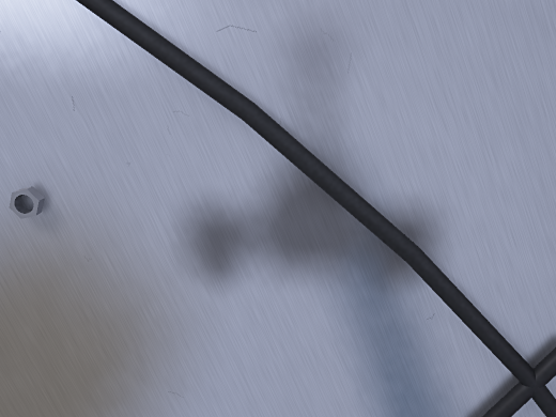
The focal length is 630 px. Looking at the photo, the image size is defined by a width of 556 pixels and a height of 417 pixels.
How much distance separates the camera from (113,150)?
220 mm

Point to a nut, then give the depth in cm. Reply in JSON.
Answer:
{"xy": [19, 206], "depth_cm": 22.4}

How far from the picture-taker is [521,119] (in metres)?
0.210

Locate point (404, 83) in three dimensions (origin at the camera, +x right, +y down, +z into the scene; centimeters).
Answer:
(4.2, -4.1, 20.9)

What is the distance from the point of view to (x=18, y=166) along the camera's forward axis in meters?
0.223

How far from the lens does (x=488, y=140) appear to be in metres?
0.212

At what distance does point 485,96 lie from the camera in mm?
209

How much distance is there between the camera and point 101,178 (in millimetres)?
223

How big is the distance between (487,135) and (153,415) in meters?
0.162

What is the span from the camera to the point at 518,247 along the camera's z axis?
0.722 ft

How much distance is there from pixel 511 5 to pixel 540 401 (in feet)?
0.456

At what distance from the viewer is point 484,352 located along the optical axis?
0.230 m

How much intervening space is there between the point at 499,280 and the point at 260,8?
125 millimetres

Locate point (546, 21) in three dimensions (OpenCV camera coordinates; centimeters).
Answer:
(8.6, -5.9, 20.2)

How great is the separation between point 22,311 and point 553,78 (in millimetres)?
204
